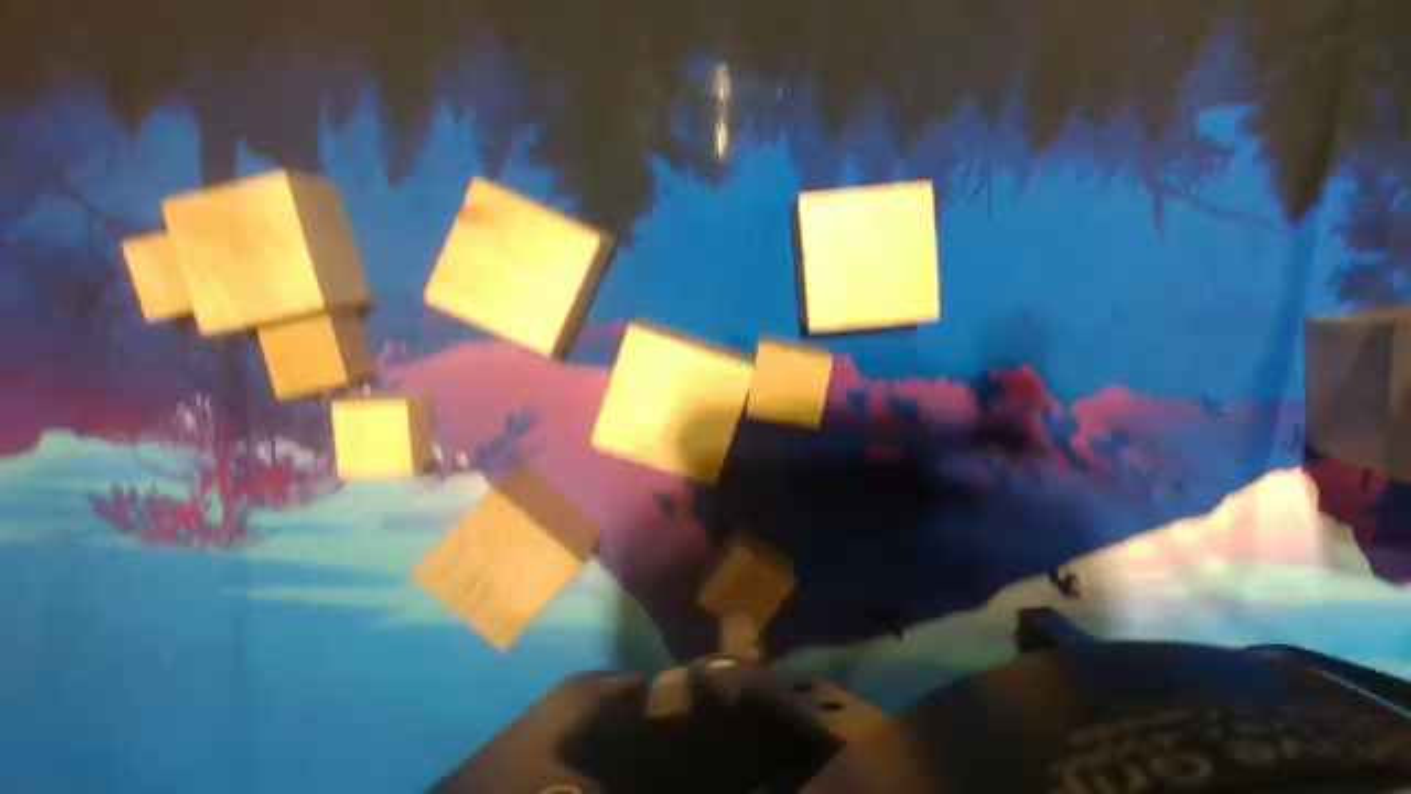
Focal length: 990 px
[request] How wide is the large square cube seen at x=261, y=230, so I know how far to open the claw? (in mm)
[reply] 63 millimetres.
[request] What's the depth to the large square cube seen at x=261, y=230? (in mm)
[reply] 362 millimetres.
